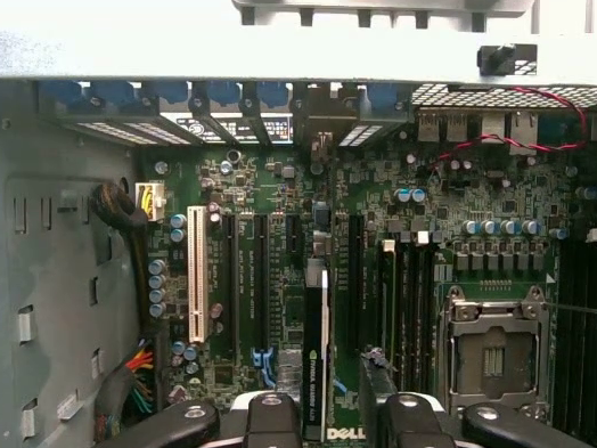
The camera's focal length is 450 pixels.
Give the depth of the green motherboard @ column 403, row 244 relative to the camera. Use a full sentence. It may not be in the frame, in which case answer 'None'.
The camera depth at the green motherboard @ column 403, row 244 is 27.8 centimetres.
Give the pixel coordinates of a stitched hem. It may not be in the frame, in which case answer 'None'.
None
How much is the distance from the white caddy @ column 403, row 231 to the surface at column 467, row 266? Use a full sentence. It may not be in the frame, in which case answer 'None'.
None
